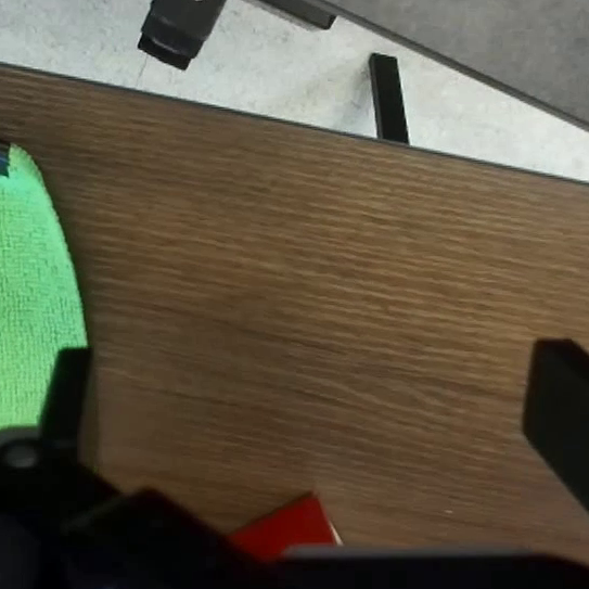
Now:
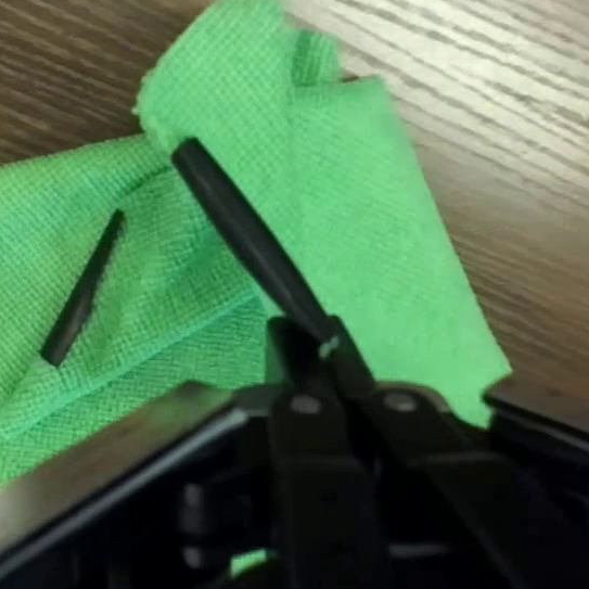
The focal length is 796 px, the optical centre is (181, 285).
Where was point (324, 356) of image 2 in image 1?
on the gripper
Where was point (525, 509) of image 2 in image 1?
on the gripper
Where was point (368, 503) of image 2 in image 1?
on the gripper
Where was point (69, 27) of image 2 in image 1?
out of view
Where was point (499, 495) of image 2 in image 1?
on the gripper
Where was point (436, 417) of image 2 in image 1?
on the gripper
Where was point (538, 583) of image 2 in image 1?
on the gripper
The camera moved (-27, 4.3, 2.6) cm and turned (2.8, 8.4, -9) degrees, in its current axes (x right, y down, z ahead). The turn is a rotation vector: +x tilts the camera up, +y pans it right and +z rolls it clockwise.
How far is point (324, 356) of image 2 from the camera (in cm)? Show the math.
Match in image 1: it moves with the camera, so can't triangulate
Depth by eye ≈ 14.8 cm
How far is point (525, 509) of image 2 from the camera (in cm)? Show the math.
Match in image 1: it moves with the camera, so can't triangulate
Depth by eye ≈ 9.4 cm
